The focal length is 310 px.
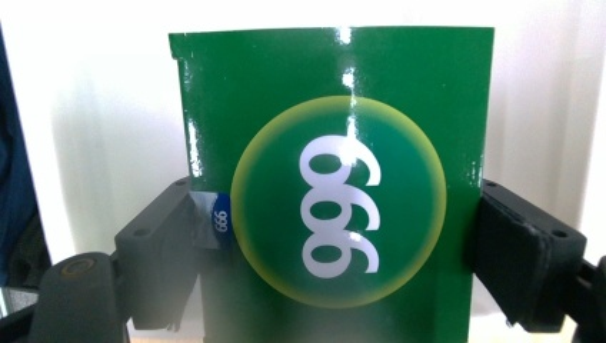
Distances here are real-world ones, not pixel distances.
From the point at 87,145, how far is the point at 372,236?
0.756 feet

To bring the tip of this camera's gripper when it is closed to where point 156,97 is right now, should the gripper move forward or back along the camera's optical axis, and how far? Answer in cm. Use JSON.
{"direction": "forward", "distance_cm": 10.5}

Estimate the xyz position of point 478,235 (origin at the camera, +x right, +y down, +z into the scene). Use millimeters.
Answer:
(47, 17, 82)

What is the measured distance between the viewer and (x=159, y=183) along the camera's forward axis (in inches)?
9.03

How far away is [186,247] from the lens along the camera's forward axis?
8.0cm

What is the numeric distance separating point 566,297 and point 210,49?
3.78 inches

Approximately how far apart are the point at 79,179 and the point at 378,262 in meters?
0.24

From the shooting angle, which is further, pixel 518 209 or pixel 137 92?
pixel 137 92

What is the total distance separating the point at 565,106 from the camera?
0.679ft

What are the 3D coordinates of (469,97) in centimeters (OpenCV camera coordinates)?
(4.0, -1.8, 7.4)

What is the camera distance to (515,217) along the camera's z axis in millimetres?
72

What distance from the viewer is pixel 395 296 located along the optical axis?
0.08 m

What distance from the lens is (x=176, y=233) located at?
75 mm

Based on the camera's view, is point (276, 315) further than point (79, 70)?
No

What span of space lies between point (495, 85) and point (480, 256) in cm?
16.8

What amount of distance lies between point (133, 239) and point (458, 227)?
7.8 cm

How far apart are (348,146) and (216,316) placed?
0.197 ft

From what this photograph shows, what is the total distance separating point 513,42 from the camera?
199 millimetres

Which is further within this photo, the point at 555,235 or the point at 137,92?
the point at 137,92

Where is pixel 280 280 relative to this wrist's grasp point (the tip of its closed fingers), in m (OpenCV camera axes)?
(-0.015, 0.023, -0.030)

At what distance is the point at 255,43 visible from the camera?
0.07 m

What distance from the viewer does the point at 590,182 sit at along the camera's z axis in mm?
217

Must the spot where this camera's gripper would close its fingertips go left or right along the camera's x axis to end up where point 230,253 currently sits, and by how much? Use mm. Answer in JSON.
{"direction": "left", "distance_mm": 28}

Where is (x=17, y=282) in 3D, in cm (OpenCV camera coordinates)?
(-30.8, 12.0, 33.5)

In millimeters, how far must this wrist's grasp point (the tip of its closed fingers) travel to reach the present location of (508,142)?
169
